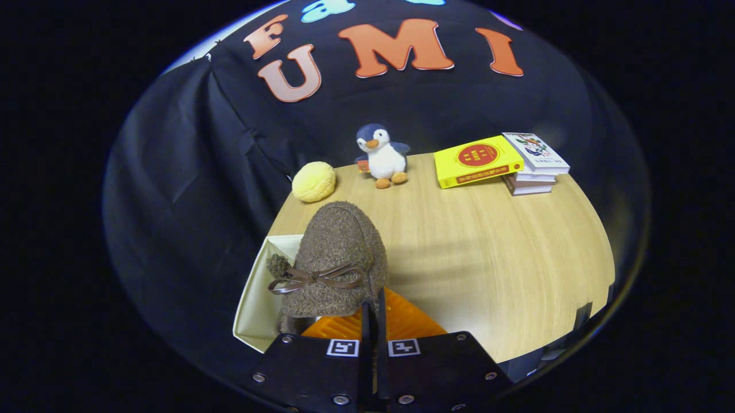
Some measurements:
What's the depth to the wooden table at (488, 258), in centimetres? 34.9 centimeters
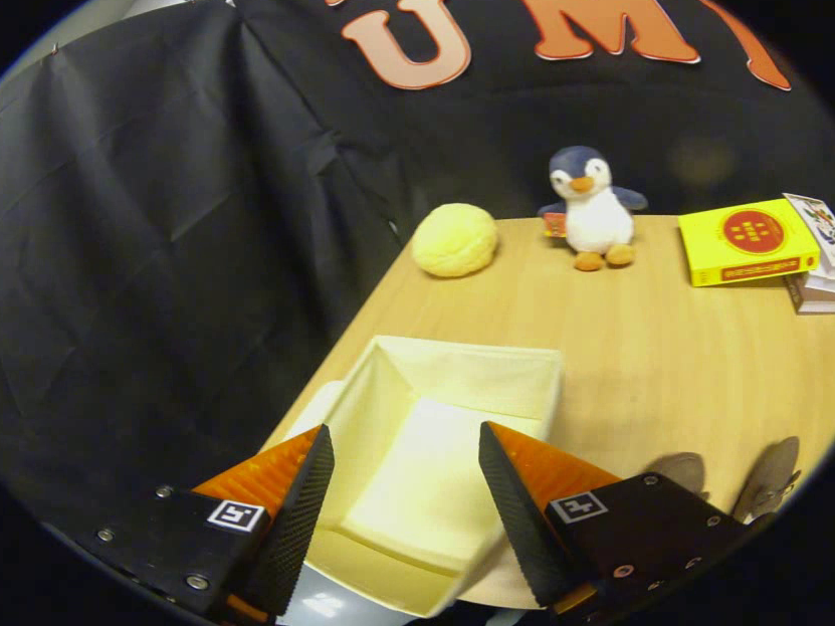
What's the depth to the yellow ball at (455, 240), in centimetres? 57.0 centimeters
